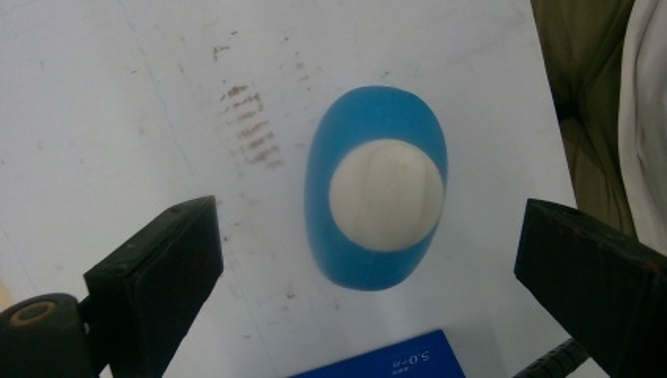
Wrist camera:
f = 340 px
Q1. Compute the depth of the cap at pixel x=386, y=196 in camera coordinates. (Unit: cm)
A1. 9.2 centimeters.

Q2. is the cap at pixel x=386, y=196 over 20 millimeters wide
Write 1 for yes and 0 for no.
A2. 1

